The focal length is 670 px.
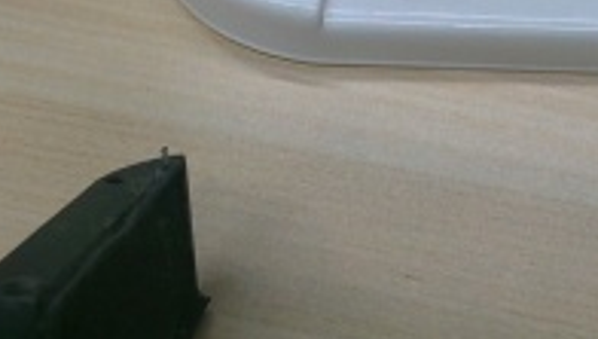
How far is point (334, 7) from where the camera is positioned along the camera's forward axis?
11.4cm

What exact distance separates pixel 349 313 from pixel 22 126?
68 mm

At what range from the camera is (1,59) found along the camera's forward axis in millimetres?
133

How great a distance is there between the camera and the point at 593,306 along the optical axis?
0.095 metres

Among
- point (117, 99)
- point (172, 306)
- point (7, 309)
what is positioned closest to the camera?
point (7, 309)

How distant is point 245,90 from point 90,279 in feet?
0.213

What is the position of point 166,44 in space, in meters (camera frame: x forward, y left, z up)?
(0.130, 0.024, 0.024)

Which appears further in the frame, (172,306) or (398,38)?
(398,38)

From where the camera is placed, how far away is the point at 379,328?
0.099 metres

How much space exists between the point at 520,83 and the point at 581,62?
0.037ft

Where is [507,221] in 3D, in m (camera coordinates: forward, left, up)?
(0.103, -0.034, -0.008)

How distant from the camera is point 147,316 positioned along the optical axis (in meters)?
0.074

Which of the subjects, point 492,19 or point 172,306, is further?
point 492,19

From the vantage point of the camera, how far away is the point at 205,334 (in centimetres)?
10.3

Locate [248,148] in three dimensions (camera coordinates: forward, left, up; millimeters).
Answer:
(117, 8, 4)

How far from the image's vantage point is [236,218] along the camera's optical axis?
111 millimetres

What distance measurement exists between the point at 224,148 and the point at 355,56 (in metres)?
0.028

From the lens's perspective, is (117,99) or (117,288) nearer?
(117,288)

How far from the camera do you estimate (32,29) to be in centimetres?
13.6

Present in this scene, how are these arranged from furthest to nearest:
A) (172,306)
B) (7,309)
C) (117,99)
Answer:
(117,99) → (172,306) → (7,309)

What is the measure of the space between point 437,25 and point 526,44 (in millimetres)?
16

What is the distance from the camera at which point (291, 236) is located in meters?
0.108
